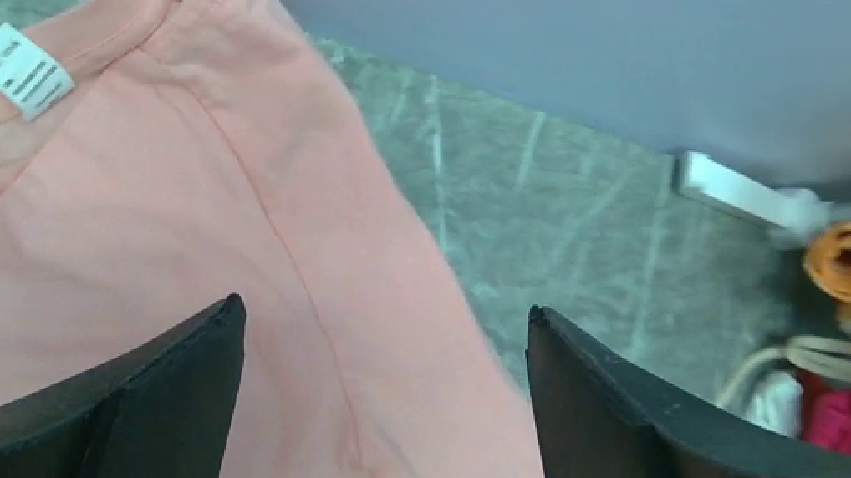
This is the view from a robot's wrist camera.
fingertip advance needed to reach the cloth near x=206, y=167: 144 millimetres.
left/right shift for the cloth near x=206, y=167: Left by 94 millimetres.
